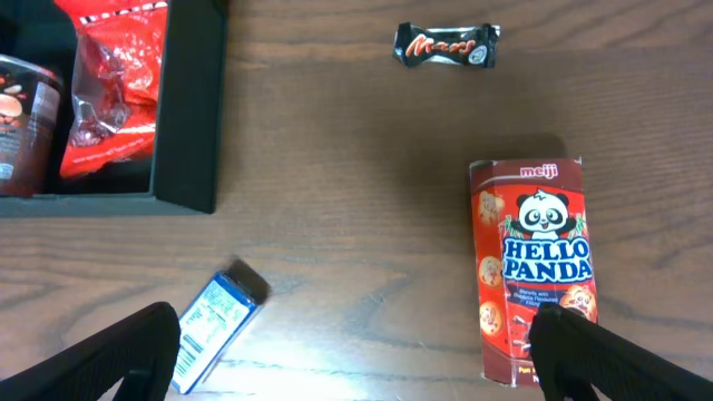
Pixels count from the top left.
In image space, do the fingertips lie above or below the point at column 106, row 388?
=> above
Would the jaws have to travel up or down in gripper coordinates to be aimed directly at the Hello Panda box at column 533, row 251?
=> down
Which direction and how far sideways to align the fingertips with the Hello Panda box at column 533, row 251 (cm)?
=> right: 11.3cm
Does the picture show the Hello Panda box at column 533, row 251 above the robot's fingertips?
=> yes
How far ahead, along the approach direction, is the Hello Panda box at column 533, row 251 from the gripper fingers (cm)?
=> 12.3cm
